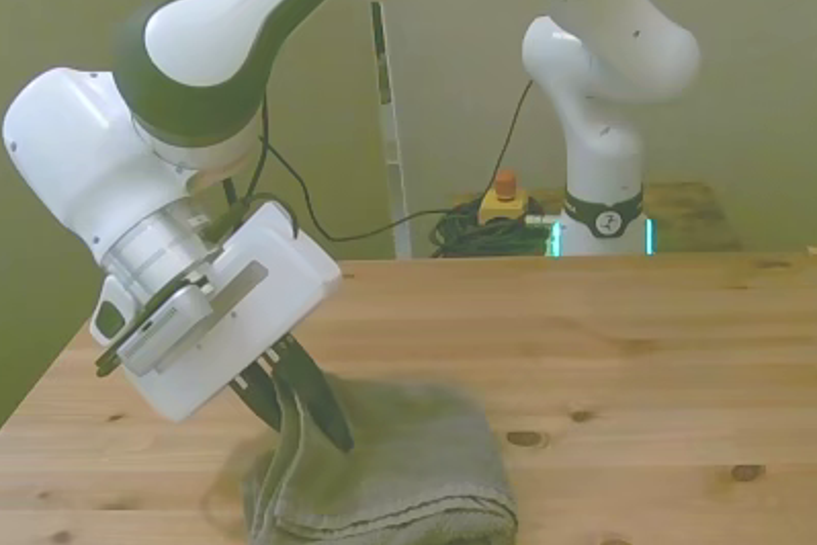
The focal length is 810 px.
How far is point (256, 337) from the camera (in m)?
0.60
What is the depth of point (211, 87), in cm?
52.2
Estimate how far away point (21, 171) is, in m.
0.58
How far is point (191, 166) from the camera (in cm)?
61.2
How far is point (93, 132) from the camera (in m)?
0.57
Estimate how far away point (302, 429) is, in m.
0.64
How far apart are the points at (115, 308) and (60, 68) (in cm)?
17.7
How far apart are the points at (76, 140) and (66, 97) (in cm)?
3.4
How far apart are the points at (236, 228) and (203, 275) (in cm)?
4.3
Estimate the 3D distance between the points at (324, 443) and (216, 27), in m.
0.32
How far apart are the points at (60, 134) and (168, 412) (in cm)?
22.4
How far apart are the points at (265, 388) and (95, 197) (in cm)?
18.4
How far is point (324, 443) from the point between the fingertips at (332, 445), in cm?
1.1
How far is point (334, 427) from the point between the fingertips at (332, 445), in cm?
2.2
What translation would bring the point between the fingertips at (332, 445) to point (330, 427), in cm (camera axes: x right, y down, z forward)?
0.2, -1.7, -1.8
